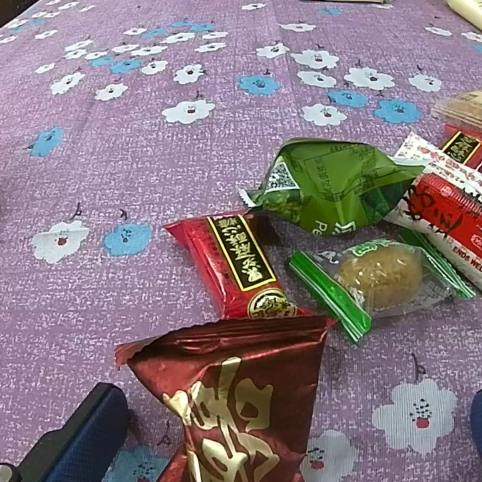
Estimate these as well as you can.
> If the dark red foil packet seen at x=237, y=430 should be pushed away from the green packet seen at x=334, y=189, do the fingers go on its left or right side in the camera image? Answer in JSON.
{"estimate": "right"}
> Suppose I rotate this shot 90° clockwise to make it portrait. Will the red bar seen at x=237, y=266 sit lower or higher in the frame than the green packet seen at x=334, y=189? Answer in JSON.
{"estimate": "higher"}
> Sorting by position in the frame with the highest in the image listed first, which of the dark red foil packet seen at x=237, y=430 or the red bar seen at x=237, y=266 comes first? Answer in JSON.
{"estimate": "the red bar"}
> With y measured downward from the top of the image, whose center has the higher y number, the dark red foil packet seen at x=237, y=430 or the red bar seen at x=237, y=266? Answer in JSON.
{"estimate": "the dark red foil packet"}
